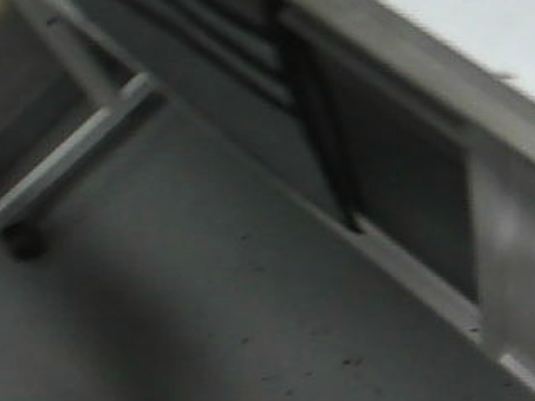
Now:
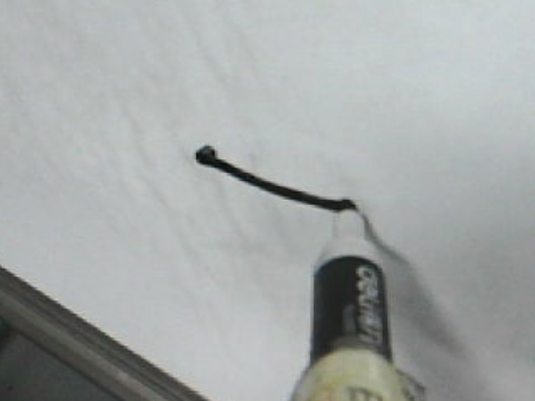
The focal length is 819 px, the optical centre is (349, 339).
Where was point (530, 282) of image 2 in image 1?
out of view
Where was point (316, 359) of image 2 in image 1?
out of view
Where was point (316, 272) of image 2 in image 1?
out of view
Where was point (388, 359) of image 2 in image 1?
out of view
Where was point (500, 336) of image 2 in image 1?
out of view
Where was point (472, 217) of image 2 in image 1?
out of view
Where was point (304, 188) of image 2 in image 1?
out of view
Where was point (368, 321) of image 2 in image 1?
out of view
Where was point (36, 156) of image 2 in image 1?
out of view
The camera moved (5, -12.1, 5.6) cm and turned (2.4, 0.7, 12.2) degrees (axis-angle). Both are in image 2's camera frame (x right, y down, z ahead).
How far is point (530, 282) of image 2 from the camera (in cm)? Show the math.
Same point in image 1: out of view, so can't triangulate
Depth ≈ 16.3 cm
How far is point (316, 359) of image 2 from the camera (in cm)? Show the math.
Same point in image 1: out of view, so can't triangulate
Depth ≈ 13.7 cm
